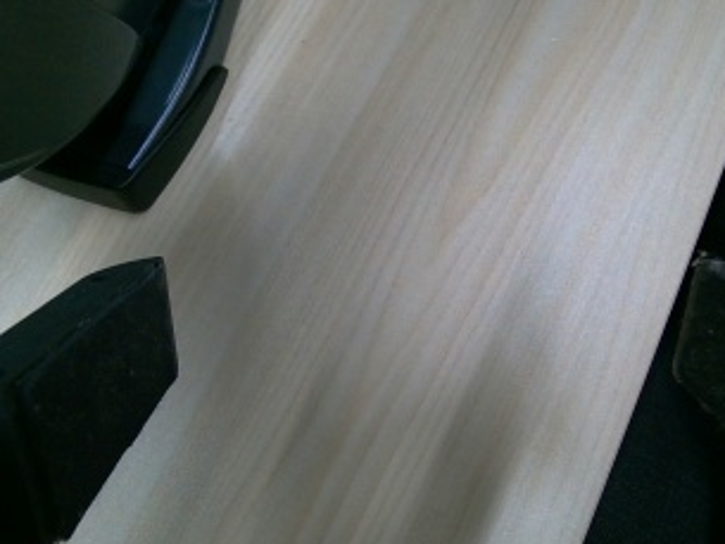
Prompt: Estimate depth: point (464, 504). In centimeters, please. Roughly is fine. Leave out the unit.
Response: 13

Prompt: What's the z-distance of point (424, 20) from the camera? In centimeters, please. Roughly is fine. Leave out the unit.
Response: 16

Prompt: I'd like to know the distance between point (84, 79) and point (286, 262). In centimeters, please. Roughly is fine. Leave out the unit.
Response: 6

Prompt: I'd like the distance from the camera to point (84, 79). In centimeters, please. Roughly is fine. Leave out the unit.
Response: 12

